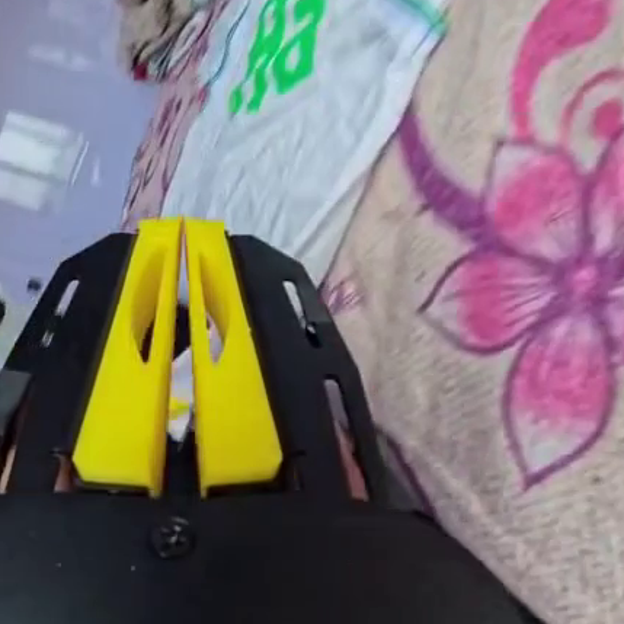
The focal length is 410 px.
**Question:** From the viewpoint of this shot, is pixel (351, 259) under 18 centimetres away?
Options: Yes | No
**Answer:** No

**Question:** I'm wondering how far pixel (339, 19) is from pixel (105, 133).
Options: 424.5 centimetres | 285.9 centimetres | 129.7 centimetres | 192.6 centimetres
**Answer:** 285.9 centimetres

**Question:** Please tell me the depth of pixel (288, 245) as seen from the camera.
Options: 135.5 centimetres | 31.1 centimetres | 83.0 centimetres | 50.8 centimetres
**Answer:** 31.1 centimetres

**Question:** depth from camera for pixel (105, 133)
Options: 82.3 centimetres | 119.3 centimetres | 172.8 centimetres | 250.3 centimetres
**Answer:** 250.3 centimetres

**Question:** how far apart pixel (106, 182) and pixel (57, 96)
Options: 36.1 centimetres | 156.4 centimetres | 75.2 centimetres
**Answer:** 75.2 centimetres

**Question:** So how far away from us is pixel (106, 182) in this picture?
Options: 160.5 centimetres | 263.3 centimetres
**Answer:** 263.3 centimetres

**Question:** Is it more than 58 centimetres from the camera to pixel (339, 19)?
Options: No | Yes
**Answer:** No

